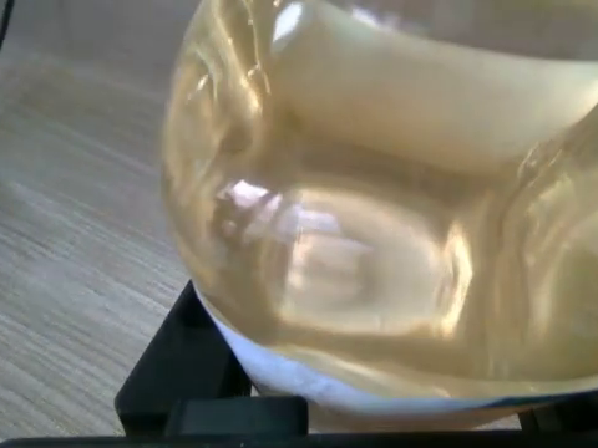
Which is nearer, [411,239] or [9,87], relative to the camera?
[411,239]

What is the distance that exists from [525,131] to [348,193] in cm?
9.6

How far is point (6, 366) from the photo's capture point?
18.6cm

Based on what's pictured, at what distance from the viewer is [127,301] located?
20.1 centimetres

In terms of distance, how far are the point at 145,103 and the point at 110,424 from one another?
211 millimetres

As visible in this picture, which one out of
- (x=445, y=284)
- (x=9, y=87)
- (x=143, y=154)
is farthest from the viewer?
(x=9, y=87)

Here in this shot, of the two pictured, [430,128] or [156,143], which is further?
[156,143]

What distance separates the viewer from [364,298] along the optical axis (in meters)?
0.163

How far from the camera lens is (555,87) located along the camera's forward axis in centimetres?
19.8

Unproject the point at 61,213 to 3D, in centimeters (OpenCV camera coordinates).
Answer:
(-13.0, -0.6, 23.6)

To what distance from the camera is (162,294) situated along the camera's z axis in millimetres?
202

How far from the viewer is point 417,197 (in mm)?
194

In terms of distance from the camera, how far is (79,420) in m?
0.170

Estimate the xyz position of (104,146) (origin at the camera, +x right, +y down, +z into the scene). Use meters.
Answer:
(-0.122, -0.050, 0.269)

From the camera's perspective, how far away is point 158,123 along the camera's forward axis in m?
0.280

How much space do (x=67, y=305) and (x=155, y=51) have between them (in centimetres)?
22.6

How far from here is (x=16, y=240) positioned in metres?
0.226

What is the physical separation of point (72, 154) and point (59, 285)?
0.095 m

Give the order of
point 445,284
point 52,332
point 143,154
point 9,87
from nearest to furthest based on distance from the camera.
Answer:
1. point 445,284
2. point 52,332
3. point 143,154
4. point 9,87

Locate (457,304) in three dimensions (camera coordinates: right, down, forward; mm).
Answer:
(64, 32, 157)

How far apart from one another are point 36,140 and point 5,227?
0.071 m

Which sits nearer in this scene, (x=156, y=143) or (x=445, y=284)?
(x=445, y=284)
